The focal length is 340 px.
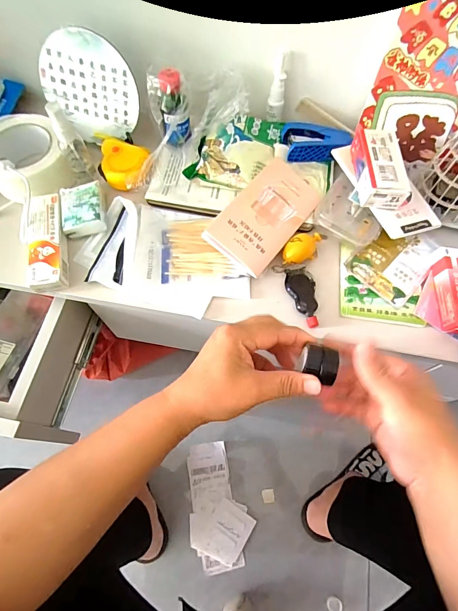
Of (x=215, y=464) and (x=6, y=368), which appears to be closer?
(x=6, y=368)

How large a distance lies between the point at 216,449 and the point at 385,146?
0.657 meters

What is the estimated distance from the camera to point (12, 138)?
0.558m

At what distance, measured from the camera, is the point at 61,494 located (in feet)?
0.811

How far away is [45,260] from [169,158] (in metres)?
0.238

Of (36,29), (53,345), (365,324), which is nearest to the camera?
(365,324)

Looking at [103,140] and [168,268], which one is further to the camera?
[103,140]

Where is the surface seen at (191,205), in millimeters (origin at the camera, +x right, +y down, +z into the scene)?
(-54, -143, 491)

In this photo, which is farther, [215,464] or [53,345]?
[215,464]

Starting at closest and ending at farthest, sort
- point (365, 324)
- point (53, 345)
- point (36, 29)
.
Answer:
1. point (365, 324)
2. point (53, 345)
3. point (36, 29)

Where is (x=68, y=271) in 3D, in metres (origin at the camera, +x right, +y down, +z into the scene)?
(-0.217, -0.046, 0.466)

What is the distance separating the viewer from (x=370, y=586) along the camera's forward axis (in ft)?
2.141

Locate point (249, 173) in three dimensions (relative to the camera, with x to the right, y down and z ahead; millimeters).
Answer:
(29, -186, 487)

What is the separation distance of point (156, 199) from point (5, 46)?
0.440 metres

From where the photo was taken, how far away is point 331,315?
435 mm

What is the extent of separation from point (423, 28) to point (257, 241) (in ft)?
1.014

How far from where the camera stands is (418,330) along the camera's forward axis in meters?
0.428

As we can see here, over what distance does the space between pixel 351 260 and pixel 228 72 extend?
1.027 ft

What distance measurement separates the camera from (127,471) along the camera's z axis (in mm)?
264

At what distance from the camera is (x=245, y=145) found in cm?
49.4

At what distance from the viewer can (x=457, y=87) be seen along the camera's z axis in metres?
0.436

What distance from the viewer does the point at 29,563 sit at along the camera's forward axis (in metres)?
0.231

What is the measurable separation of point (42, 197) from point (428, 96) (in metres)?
0.537
